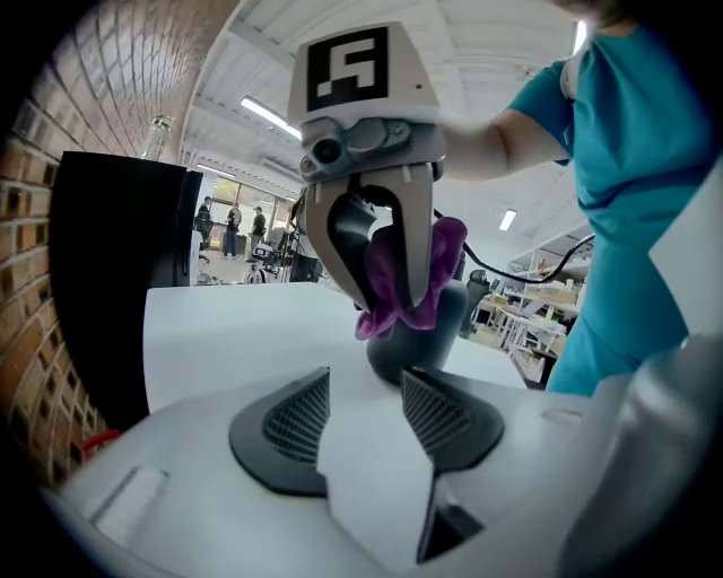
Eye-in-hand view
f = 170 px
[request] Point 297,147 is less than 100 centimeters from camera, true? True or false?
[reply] False.
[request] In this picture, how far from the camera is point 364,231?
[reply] 15.0 centimeters.
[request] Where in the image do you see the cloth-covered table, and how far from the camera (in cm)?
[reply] I can't spot any cloth-covered table.
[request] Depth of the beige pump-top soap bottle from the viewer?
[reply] I can't spot any beige pump-top soap bottle.
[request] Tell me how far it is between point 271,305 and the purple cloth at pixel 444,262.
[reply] 42.5 centimeters.
